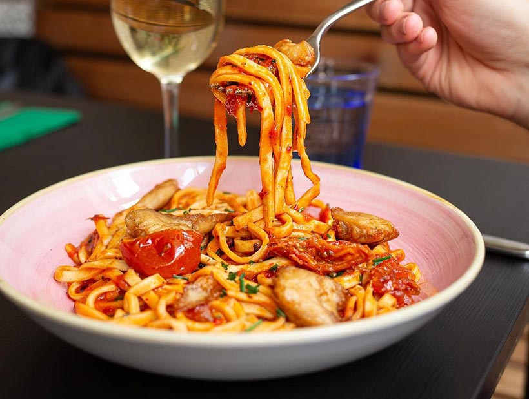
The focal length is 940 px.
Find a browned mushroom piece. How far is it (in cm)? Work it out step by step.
Location: (170, 221)
Opposite edges: (125, 223), (232, 218)
Span in the image = √((232 - 125)² + (223 - 218)²) = 107 px
True span ≈ 5.6 cm
Distance from the camera = focal length · true span / span in the image = 940 · 5.6 / 107 = 49.2 cm
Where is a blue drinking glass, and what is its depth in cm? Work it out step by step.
Location: (340, 110)
Opposite edges: (332, 162), (348, 61)
Span in the image = √((348 - 332)² + (162 - 61)²) = 102 px
True span ≈ 7.2 cm
Distance from the camera = focal length · true span / span in the image = 940 · 7.2 / 102 = 66.4 cm
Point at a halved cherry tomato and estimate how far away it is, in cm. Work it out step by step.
Location: (163, 252)
Opposite edges: (123, 255), (199, 250)
Span in the image = √((199 - 123)² + (255 - 250)²) = 76 px
True span ≈ 3.8 cm
Distance from the camera = focal length · true span / span in the image = 940 · 3.8 / 76 = 47.0 cm
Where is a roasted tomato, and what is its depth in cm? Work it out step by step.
Location: (321, 253)
Opposite edges: (268, 246), (371, 258)
Span in the image = √((371 - 268)² + (258 - 246)²) = 104 px
True span ≈ 5.3 cm
Distance from the camera = focal length · true span / span in the image = 940 · 5.3 / 104 = 47.9 cm
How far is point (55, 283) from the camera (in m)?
0.468
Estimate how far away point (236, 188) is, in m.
0.587
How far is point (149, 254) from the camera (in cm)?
46.7
